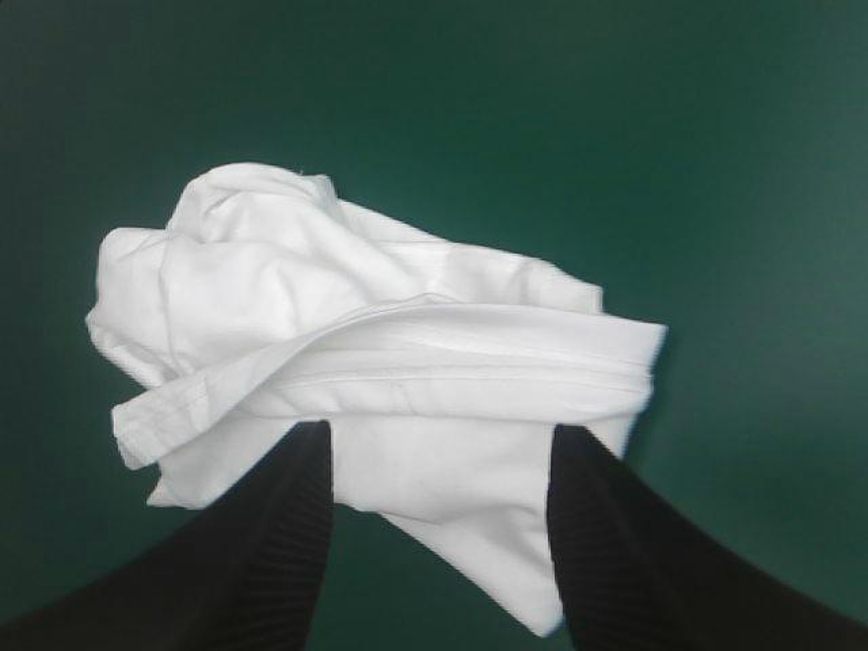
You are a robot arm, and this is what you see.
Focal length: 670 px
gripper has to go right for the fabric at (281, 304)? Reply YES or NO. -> NO
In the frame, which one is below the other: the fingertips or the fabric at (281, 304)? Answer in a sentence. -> The fingertips appear below the fabric at (281, 304) in the frame.
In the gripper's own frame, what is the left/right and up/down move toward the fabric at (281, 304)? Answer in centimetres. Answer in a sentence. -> Go 7.0 centimeters left and 3.7 centimeters down.
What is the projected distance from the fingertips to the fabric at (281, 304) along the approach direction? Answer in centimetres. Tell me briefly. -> About 17.6 centimeters along the axis.
